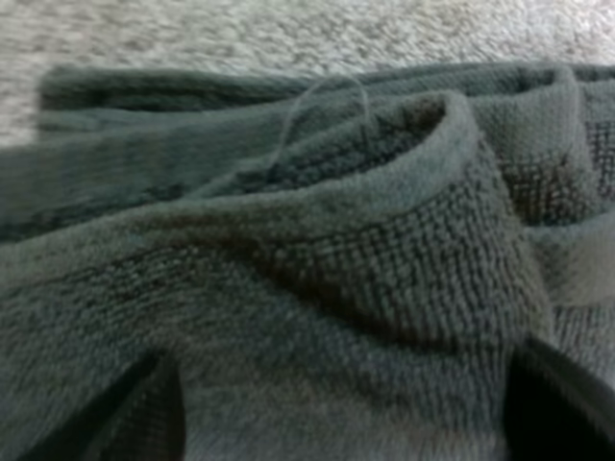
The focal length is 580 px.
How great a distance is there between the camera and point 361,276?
0.142 meters

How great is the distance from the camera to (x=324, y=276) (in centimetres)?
11.6

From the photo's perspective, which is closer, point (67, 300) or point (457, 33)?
point (67, 300)

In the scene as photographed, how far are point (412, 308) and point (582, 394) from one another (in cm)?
5.8

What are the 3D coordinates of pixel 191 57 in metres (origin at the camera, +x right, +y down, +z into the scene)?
(-0.029, -0.042, 0.134)

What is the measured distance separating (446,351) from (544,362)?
1.82 inches

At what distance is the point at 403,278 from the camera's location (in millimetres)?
145

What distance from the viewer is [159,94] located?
0.133m

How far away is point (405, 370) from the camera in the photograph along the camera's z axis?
15.5 cm

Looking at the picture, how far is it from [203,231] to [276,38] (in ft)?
0.174

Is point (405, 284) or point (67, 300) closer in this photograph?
point (67, 300)

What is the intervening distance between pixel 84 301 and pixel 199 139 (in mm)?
40

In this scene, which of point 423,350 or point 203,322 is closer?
point 203,322

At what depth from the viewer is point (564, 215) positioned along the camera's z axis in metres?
0.116

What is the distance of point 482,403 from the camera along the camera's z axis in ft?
0.407

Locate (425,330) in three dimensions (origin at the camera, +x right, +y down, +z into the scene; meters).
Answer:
(0.027, 0.023, 0.151)

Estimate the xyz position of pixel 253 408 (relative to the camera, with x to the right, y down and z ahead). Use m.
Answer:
(-0.014, 0.035, 0.121)

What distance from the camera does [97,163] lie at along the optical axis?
128mm

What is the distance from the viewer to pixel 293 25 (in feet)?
0.445

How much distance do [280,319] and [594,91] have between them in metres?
0.080

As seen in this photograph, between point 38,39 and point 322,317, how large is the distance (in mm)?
89
